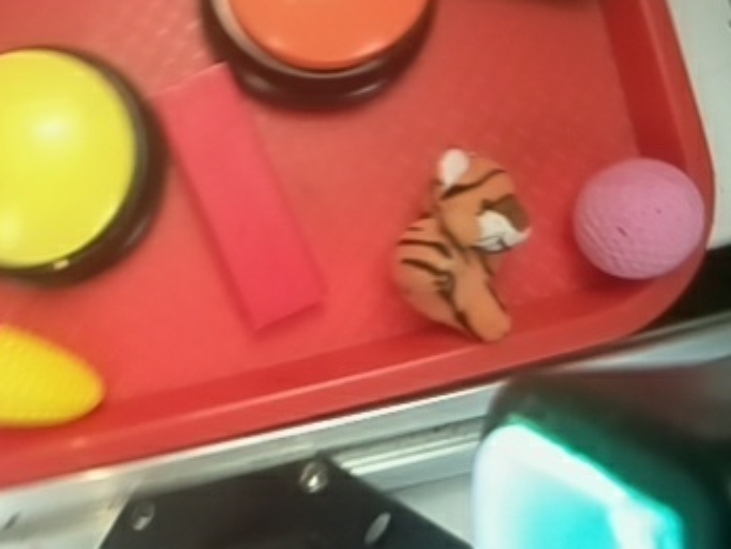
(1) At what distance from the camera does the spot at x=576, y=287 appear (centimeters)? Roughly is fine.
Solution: 28 centimeters
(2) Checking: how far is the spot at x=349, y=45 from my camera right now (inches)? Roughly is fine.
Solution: 9 inches
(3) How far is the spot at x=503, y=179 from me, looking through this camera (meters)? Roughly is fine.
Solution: 0.24 meters
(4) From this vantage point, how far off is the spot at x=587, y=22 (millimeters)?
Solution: 280 millimeters
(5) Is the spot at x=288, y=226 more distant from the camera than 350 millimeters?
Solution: nope
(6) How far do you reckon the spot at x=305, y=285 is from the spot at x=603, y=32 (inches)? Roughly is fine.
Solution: 6 inches
